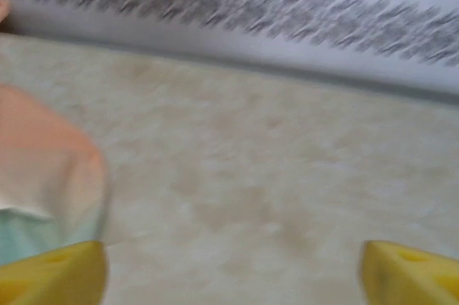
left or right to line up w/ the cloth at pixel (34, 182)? left
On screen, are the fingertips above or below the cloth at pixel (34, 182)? below
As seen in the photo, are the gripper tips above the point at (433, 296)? yes
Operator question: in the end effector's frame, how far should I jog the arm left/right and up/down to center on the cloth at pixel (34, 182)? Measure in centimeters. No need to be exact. left: 16cm, then down: 9cm
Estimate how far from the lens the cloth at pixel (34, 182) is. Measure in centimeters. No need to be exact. about 28cm
